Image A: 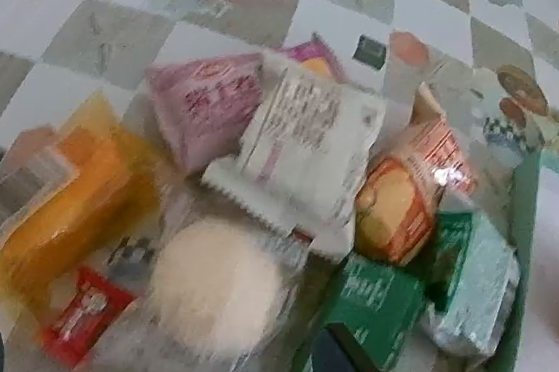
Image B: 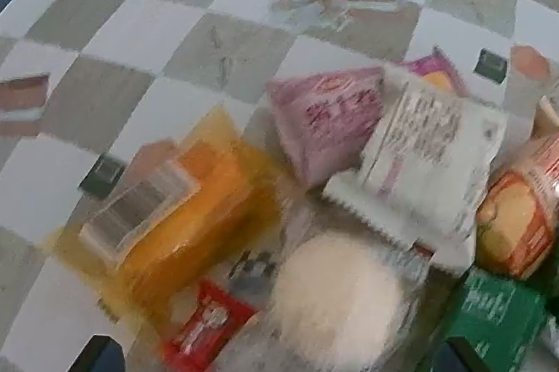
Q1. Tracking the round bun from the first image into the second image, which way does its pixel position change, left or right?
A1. Right.

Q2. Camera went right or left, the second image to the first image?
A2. Right.

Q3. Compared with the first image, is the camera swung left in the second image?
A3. Yes.

